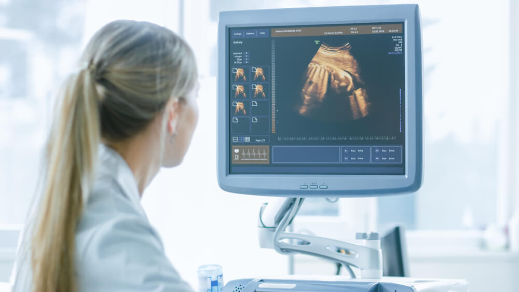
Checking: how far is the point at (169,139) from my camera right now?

I'd estimate 1.19 metres.

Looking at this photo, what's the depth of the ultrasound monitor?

Its depth is about 1.29 metres.

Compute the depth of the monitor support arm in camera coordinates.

That's 1.36 metres.

